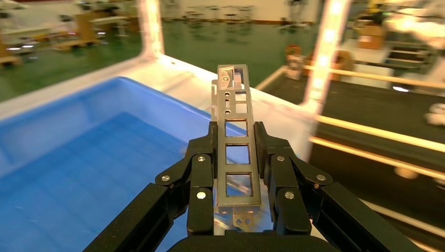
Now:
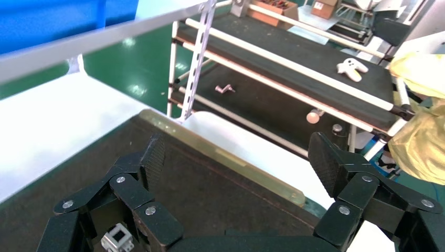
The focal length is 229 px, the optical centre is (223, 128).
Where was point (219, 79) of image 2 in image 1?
hidden
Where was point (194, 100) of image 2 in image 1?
hidden
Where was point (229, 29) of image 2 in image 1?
[294, 97]
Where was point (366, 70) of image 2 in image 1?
out of view
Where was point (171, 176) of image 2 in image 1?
out of view
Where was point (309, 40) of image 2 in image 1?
[377, 88]
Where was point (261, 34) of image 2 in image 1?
[326, 94]
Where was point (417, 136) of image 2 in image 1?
out of view
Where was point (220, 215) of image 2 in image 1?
out of view
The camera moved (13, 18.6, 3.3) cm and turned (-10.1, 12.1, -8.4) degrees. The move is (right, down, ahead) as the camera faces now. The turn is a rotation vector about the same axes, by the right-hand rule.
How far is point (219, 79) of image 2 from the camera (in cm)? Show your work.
Match in image 1: hidden, so can't triangulate
Depth ≈ 149.8 cm
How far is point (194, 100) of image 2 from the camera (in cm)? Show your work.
Match in image 1: hidden, so can't triangulate
Depth ≈ 130.9 cm
